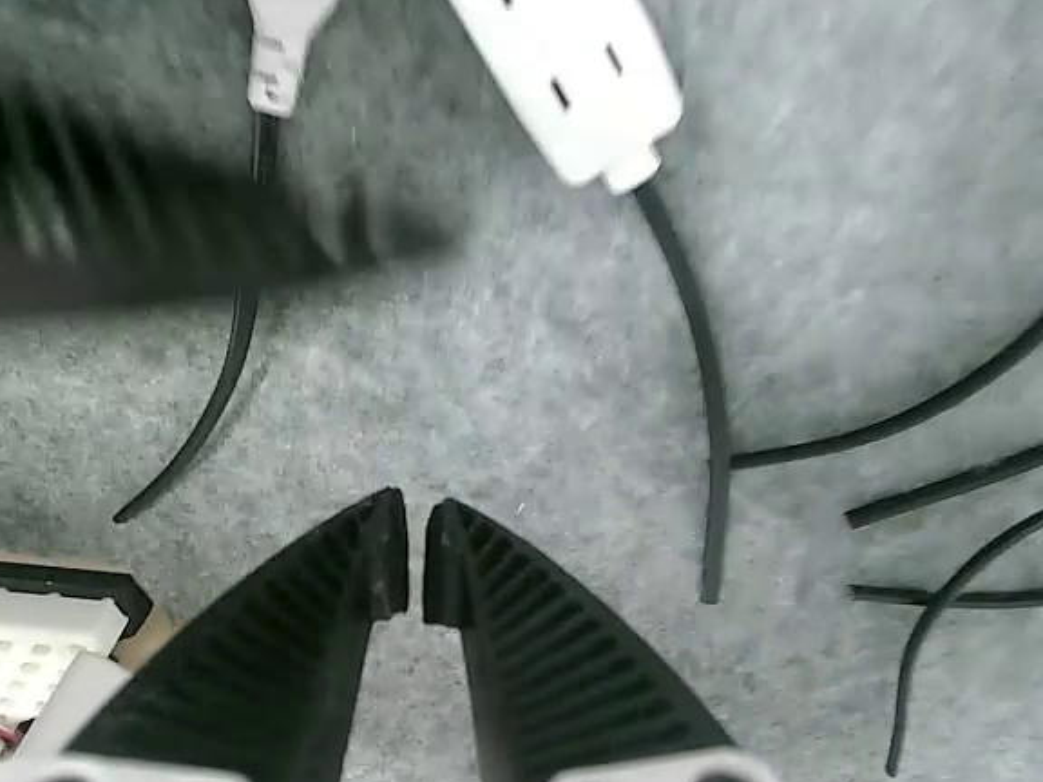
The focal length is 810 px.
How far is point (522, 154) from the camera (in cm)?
18.7
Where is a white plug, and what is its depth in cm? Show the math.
Pixel: (558, 24)
Endpoints: (503, 94), (646, 11)
Size in pixels = sqrt((646 - 503)^2 + (94 - 11)^2) = 165 px
True size: about 3.1 cm
Distance = focal length * true size / size in pixels = 810 * 3.1 / 165 = 15.2 cm
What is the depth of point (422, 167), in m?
0.188
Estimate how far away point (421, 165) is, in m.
0.188
